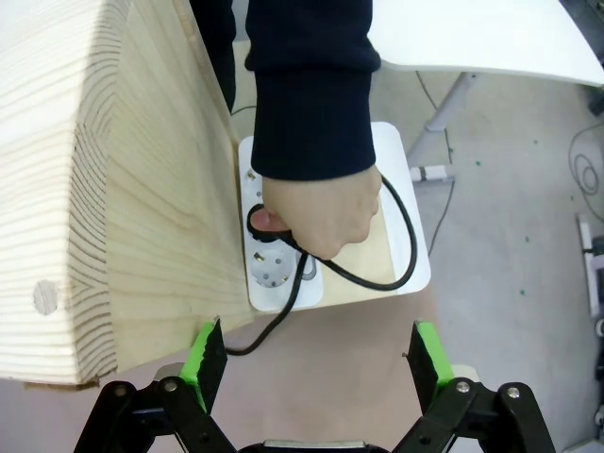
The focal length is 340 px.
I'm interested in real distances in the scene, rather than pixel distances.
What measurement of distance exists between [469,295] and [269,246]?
122.7cm

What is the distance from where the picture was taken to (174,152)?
0.148 meters

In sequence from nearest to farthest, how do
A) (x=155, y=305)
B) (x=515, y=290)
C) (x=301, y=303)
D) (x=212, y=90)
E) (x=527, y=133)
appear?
(x=155, y=305) → (x=212, y=90) → (x=301, y=303) → (x=515, y=290) → (x=527, y=133)

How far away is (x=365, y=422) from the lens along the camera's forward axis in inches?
14.33

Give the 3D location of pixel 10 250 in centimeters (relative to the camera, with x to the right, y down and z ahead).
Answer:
(-7.0, 0.4, 6.1)

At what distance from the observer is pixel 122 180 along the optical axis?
0.306 ft

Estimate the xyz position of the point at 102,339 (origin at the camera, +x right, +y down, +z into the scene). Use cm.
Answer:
(-4.8, 2.5, 7.0)

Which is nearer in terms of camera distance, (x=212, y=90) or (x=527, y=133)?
(x=212, y=90)

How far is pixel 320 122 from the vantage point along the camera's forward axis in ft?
0.623

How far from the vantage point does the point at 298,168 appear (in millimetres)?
206

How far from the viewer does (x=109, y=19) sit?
0.265ft

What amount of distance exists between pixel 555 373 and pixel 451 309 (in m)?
0.686

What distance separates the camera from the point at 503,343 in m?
1.236

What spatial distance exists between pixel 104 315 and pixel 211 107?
0.207m

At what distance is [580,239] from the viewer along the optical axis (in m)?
1.317

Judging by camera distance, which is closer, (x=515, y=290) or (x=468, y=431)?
(x=468, y=431)

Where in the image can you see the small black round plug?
(264, 236)

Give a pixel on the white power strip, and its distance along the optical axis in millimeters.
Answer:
[273,269], 308 millimeters

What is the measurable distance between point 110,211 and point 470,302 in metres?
1.433
